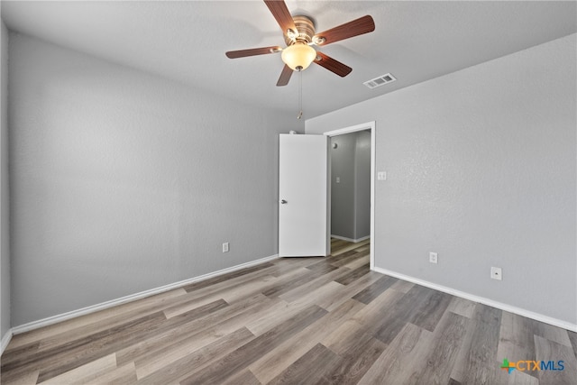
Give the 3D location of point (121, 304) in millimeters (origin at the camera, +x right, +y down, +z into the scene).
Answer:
(-1658, 1109, 2156)

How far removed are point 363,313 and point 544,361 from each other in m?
1.15

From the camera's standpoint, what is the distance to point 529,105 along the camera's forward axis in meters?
1.91

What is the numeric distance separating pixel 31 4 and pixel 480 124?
3711 millimetres

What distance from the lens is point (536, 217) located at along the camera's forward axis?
189 cm

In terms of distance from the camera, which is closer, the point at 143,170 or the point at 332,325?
the point at 332,325

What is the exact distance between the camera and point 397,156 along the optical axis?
2.73 meters

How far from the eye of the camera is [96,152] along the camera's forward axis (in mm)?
2012

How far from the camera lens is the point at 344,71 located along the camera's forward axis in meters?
1.75

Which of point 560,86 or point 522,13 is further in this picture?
point 560,86

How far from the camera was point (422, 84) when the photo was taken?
8.22 feet

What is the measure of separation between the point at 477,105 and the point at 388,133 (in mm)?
882

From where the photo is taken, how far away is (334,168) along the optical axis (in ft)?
15.7

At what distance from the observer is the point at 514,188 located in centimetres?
198

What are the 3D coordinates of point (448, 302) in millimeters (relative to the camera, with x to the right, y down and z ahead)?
(1590, 1093, 2160)

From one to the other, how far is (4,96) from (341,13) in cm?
252

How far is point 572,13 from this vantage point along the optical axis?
1516 mm

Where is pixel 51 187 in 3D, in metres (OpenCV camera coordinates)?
(-1.98, -0.04, 1.82)

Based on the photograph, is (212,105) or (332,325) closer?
(332,325)

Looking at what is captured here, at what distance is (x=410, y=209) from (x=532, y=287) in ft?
3.81

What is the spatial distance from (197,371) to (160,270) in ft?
4.40

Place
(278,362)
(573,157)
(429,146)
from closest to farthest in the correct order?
(278,362)
(573,157)
(429,146)

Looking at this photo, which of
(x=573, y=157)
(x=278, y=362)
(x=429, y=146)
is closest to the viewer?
(x=278, y=362)
